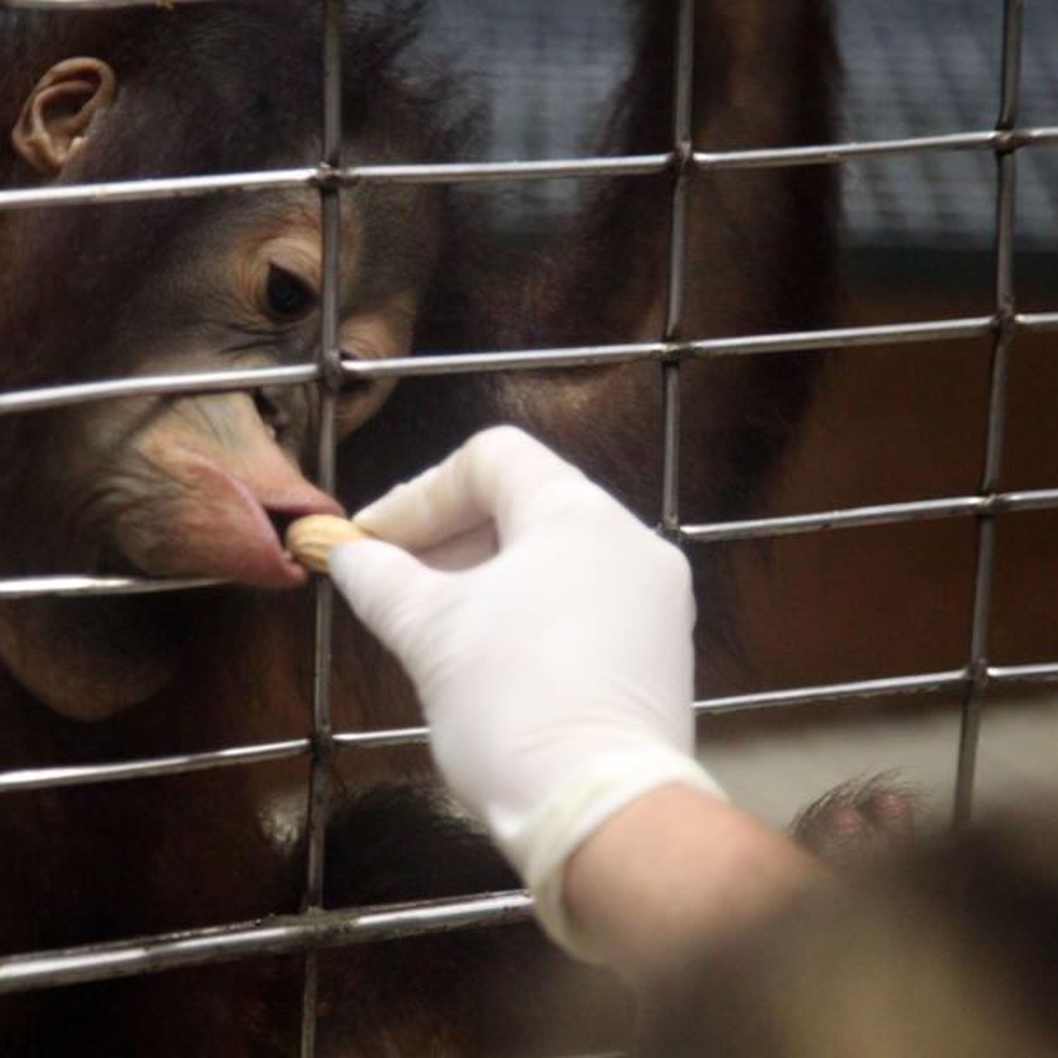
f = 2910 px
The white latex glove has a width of 9.0 cm.
